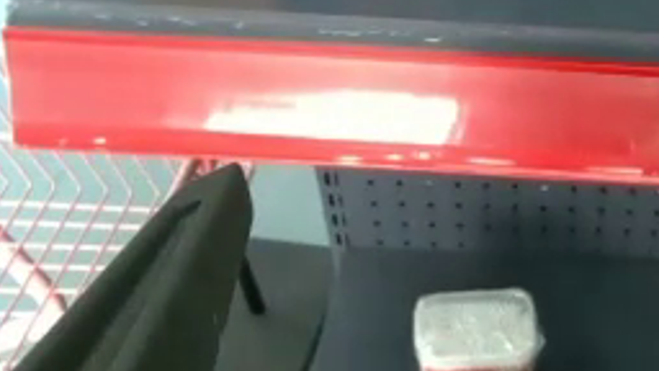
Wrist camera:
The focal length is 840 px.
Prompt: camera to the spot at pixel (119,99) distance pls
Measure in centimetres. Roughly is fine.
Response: About 31cm

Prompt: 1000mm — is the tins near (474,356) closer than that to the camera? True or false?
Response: True

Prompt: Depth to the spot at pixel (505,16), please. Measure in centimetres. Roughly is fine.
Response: About 28cm

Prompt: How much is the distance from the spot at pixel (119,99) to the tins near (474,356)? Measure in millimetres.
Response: About 359mm

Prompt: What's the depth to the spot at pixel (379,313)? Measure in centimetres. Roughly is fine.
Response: About 71cm

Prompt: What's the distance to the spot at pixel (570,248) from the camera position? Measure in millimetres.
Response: About 728mm

